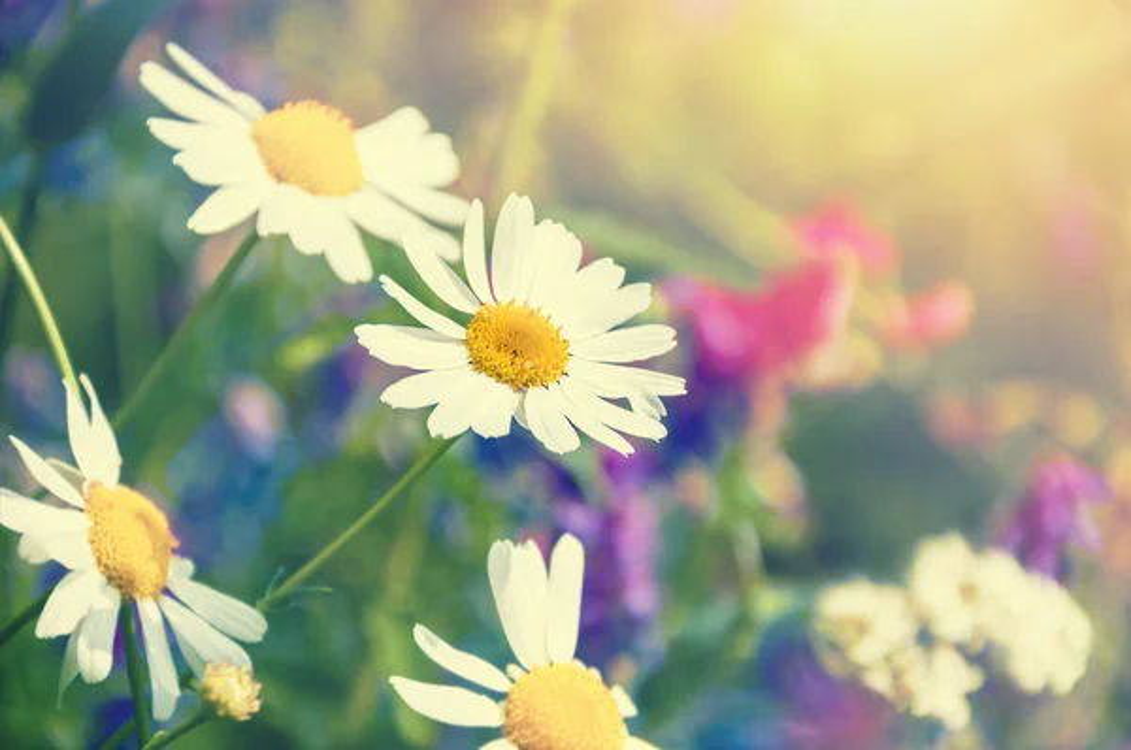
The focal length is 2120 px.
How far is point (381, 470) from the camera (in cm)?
42.3
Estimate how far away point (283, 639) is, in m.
0.401
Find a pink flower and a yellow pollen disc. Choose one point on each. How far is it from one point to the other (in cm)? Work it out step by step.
Pink flower: pixel (768, 319), depth ≈ 40.1 cm
Yellow pollen disc: pixel (129, 541), depth ≈ 25.6 cm
Gap in the image plane ≈ 9.6 cm
Depth gap = 40.1 - 25.6 = 14.5 cm
Total distance = √(gap in the image plane² + depth gap²) = √(9.6² + 14.5²) = 17.4 cm
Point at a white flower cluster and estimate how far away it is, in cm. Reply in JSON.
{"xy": [954, 630], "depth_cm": 34.7}
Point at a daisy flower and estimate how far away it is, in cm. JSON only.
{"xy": [308, 168], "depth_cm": 29.0}
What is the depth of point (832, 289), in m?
0.397
